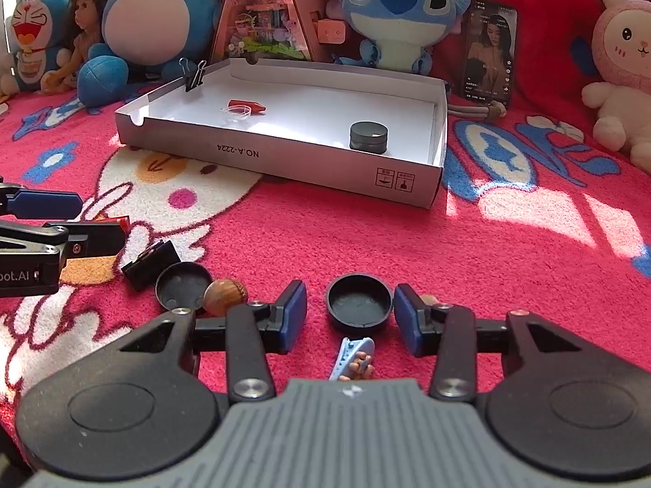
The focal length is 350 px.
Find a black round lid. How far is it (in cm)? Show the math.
Pixel: (358, 302)
Edge pixels: (354, 333), (363, 274)
Apparent size = √((363 − 354)² + (333 − 274)²) = 60 px
Actual size ≈ 2.9 cm
Distance = focal length × actual size ÷ apparent size = 350 × 2.9 ÷ 60 = 16.9 cm
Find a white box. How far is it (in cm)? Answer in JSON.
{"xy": [312, 103], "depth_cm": 38.8}
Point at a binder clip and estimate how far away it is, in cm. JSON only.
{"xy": [193, 78], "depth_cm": 37.2}
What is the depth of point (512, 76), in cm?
44.9
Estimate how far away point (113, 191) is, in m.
0.23
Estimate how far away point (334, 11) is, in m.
0.44
